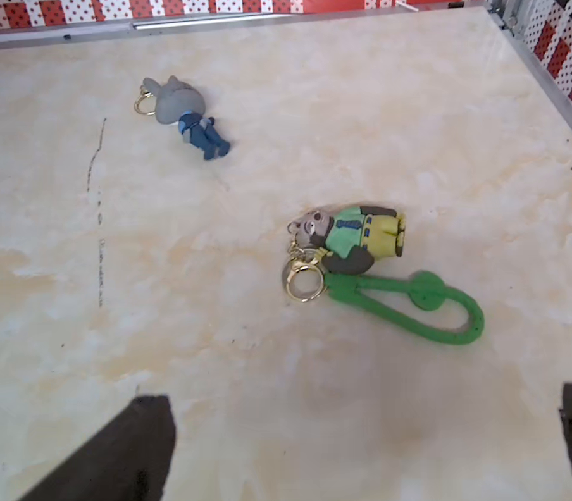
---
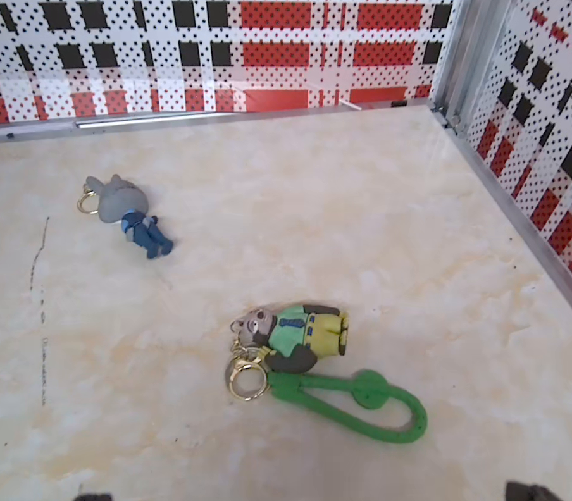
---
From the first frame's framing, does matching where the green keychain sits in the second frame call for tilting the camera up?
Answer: yes
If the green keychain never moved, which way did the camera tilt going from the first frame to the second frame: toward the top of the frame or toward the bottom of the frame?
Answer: toward the top of the frame
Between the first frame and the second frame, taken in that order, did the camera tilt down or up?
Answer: up
